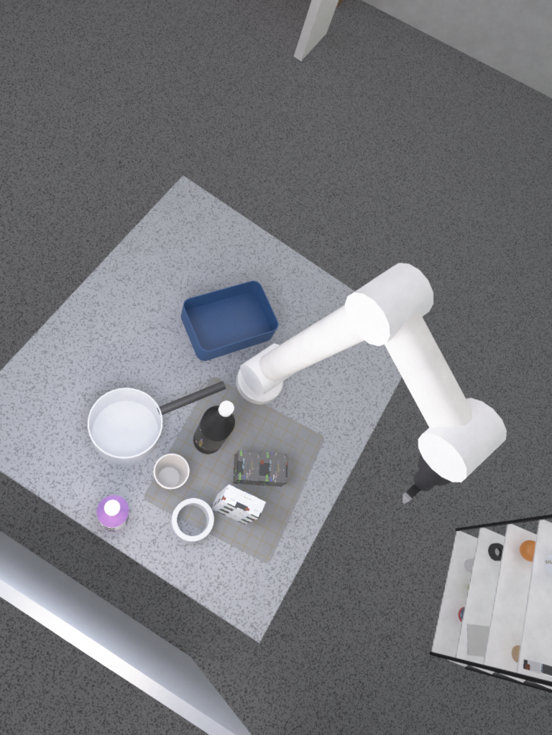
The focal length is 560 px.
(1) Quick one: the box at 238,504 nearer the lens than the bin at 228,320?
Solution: yes
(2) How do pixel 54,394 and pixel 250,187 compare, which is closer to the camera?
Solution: pixel 54,394
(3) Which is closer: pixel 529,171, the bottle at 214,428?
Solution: the bottle at 214,428
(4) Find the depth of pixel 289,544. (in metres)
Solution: 1.40 m
